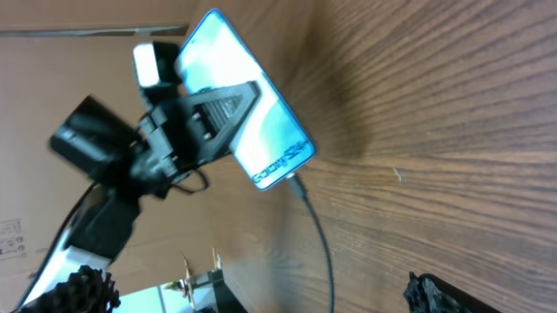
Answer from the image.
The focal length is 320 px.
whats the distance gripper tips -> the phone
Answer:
19.7cm.
